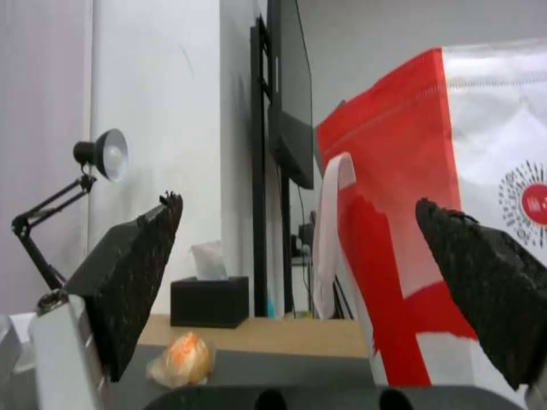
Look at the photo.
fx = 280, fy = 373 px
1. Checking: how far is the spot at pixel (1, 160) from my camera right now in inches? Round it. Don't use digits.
forty-four inches
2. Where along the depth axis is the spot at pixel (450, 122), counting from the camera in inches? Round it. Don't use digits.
eight inches
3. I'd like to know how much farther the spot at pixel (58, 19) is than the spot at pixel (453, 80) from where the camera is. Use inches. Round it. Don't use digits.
thirty-five inches
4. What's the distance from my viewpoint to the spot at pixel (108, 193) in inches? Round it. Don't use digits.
forty-one inches
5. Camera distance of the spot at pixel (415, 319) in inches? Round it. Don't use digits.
eight inches
